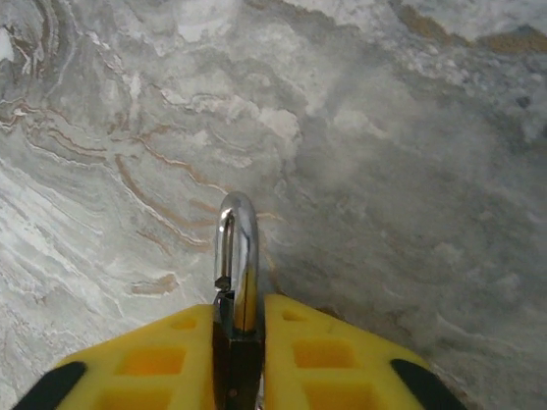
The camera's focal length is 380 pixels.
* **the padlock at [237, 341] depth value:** 8.3 cm
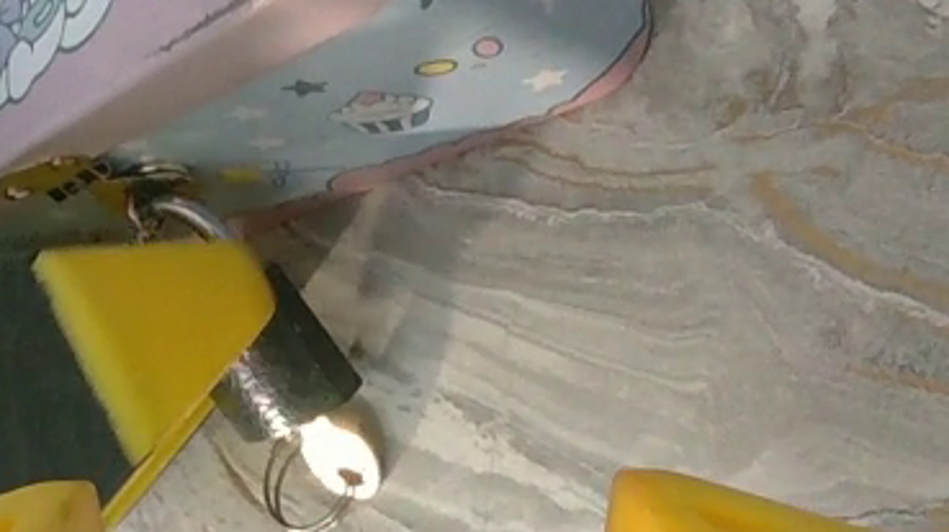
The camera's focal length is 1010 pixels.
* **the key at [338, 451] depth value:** 19.1 cm
